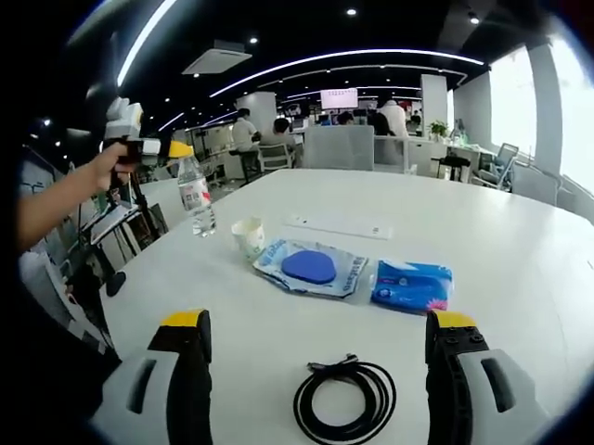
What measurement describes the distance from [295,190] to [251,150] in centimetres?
286.0

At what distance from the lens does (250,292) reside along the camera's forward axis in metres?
0.347

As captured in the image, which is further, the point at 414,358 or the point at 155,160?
the point at 155,160

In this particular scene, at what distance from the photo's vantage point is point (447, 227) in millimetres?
465

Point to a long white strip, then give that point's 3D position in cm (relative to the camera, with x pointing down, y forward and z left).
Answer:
(339, 225), at (0.0, 53.2, -6.4)

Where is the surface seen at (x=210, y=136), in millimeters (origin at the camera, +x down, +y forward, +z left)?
(-2538, 4589, 3000)

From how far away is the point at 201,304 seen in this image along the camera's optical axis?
0.317 m

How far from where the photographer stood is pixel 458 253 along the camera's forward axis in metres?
0.369

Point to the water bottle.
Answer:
(195,197)

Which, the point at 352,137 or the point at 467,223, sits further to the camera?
the point at 352,137

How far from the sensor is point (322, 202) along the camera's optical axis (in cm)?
67.6

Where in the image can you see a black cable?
(344, 401)

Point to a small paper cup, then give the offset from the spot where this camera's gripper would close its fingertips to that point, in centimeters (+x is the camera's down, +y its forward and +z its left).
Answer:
[248, 236], offset (-3.3, 25.5, 14.8)

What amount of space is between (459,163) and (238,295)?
2.707m

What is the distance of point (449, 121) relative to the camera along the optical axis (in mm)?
3680

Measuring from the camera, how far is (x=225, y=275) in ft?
1.278

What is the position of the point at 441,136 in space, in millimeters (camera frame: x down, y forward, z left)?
(-1436, 2454, -2022)

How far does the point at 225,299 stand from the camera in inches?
12.98

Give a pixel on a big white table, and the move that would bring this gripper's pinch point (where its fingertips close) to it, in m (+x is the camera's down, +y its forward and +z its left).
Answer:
(483, 232), offset (-0.036, 0.293, -0.479)

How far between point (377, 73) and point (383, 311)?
5.945 metres

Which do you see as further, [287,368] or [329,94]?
[329,94]

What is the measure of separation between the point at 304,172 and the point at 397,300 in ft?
2.997
